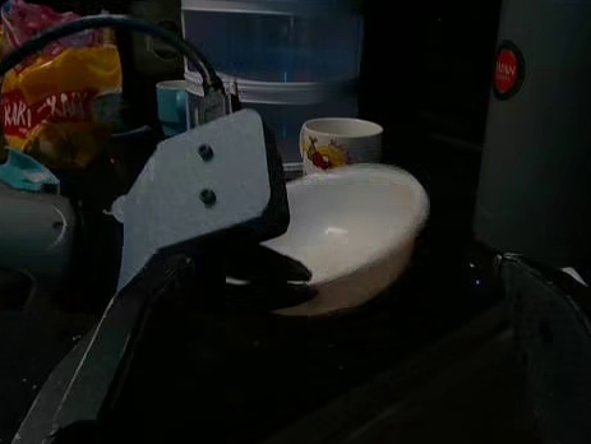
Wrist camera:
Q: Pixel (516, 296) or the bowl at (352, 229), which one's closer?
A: pixel (516, 296)
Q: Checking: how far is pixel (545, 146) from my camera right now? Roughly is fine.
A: about 405 millimetres
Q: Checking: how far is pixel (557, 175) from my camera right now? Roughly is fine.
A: about 410 millimetres
